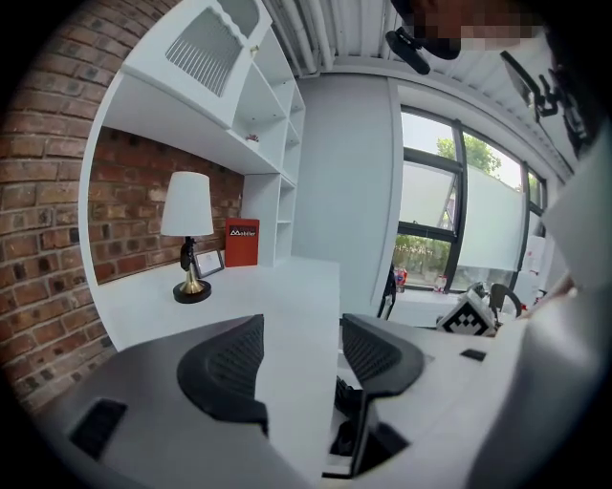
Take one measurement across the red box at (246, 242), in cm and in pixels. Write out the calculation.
True span ≈ 17.5 cm
Opposite edges: (225, 242), (258, 242)
Span in the image = 258 − 225 = 33 px
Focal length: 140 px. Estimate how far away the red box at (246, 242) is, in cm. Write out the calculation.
Depth = focal length × true span / span in the image = 140 × 17.5 / 33 = 74.2 cm
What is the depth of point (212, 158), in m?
0.506
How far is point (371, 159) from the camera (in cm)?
113.0
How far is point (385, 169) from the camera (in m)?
1.120
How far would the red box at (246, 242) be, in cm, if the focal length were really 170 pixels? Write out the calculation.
Depth = focal length × true span / span in the image = 170 × 17.5 / 33 = 90.2 cm
